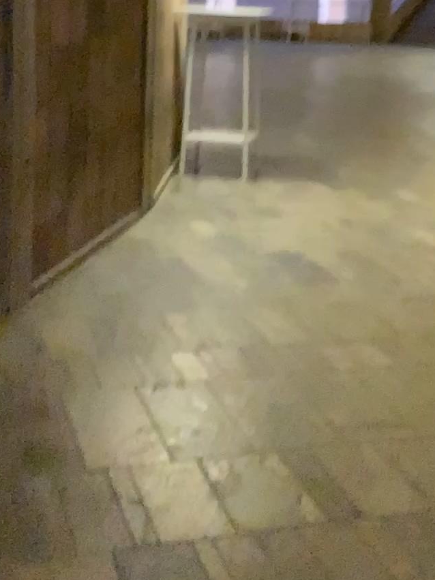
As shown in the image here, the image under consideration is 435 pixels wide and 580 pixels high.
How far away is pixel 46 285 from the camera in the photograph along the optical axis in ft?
15.8

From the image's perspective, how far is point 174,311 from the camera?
458 centimetres

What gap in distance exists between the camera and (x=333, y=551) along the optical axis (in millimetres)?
2832

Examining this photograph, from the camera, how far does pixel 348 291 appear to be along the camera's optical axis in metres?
4.86

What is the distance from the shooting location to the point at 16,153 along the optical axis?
4.43 meters

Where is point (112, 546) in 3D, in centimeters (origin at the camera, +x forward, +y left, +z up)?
(284, 25, -63)

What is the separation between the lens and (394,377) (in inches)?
159

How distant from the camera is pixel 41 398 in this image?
12.3 ft

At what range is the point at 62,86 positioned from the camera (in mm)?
4779

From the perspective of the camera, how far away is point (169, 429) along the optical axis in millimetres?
3572

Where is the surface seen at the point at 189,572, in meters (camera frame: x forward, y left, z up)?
(2.74, 0.06, -0.67)
